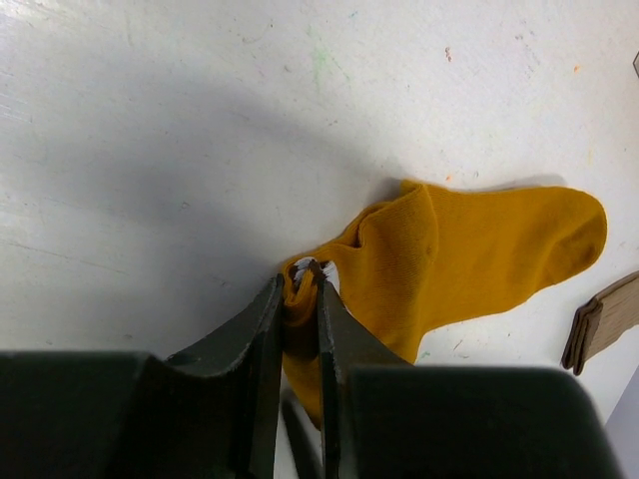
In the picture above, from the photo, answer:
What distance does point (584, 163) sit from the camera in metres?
0.26

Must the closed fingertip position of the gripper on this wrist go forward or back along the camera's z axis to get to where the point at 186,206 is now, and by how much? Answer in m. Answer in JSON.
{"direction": "back", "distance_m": 0.023}

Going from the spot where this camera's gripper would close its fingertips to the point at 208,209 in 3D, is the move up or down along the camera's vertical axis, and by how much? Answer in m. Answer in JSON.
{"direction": "up", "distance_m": 0.029}

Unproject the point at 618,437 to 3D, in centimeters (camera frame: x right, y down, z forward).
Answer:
(45.1, 29.4, 58.2)

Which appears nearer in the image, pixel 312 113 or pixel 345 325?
pixel 345 325

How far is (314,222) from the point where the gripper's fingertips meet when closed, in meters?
0.03

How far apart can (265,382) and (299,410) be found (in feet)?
0.30

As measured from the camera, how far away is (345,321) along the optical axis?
0.330 feet

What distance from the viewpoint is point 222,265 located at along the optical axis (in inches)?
5.54

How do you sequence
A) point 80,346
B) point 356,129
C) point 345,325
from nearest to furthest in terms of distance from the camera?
1. point 345,325
2. point 80,346
3. point 356,129

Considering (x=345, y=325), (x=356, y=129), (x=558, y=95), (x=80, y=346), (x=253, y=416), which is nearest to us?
(x=253, y=416)

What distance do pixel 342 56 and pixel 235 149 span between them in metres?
0.05

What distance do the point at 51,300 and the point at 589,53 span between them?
0.28 m

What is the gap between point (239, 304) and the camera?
0.493ft

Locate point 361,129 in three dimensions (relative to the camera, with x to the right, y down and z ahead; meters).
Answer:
(0.017, -0.044, 0.153)

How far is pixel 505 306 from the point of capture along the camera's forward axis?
24.6 cm

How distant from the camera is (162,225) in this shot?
124 mm

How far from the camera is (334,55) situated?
13.6 centimetres

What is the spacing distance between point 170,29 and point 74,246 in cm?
6.7

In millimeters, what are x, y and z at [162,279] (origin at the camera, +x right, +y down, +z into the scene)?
(-52, 13, 130)

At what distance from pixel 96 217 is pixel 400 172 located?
11.9 cm

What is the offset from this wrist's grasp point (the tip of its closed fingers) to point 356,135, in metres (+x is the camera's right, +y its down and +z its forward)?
(0.021, -0.059, 0.003)

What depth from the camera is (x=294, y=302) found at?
14.1 cm

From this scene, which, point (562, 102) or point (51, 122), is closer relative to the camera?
point (51, 122)

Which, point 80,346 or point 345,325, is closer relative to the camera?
point 345,325

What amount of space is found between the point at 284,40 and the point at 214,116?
0.03 meters

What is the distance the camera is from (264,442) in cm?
9.2
